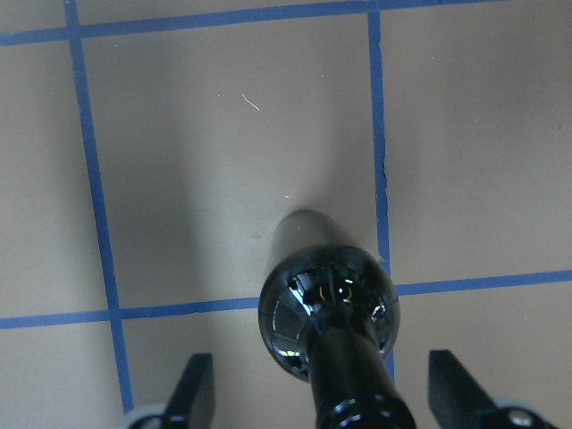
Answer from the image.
point column 369, row 27 z distance from camera: 334 mm.
estimated depth of point column 353, row 283: 196 mm.
distance from point column 459, row 95 to point column 276, row 333: 259 mm.
point column 221, row 243 camera distance: 359 mm.
far object point column 276, row 333 vs point column 459, row 95: Point column 459, row 95.
